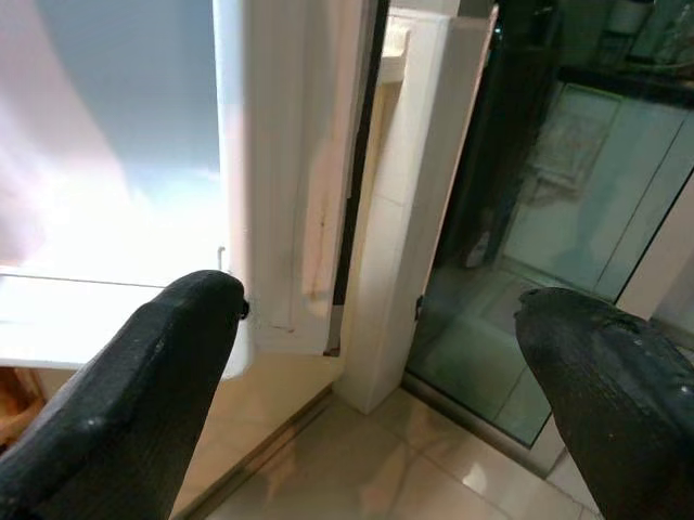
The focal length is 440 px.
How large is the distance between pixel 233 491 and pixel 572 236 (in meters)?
0.82

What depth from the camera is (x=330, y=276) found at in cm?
23.7

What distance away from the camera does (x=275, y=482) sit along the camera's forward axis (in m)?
0.85

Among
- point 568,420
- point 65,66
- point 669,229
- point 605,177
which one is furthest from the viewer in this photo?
point 605,177

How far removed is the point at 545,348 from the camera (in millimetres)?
84

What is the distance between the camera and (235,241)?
0.614 ft

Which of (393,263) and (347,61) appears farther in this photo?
(393,263)

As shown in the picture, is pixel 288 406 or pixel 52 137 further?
pixel 288 406

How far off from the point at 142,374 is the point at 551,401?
0.242 feet

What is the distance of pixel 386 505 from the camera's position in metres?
0.83

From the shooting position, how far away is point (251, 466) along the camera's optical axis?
83.6cm

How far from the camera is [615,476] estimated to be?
6.9 centimetres

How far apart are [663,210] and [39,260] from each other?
77.1 cm

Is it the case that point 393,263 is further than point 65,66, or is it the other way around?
point 393,263

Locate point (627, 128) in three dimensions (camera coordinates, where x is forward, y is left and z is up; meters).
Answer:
(0.790, -0.505, 0.229)

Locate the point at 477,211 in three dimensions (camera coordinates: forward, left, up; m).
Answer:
(0.963, -0.285, 0.094)

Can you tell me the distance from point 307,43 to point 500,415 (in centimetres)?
98.2

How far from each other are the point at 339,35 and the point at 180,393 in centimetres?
15.9

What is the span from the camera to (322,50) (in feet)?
0.58

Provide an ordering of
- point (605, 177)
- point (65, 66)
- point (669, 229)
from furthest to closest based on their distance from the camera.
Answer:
1. point (605, 177)
2. point (669, 229)
3. point (65, 66)

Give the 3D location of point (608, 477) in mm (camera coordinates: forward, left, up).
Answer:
(71, -42, -36)

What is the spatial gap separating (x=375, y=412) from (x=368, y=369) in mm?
143

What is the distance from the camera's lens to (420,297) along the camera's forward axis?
0.88 meters
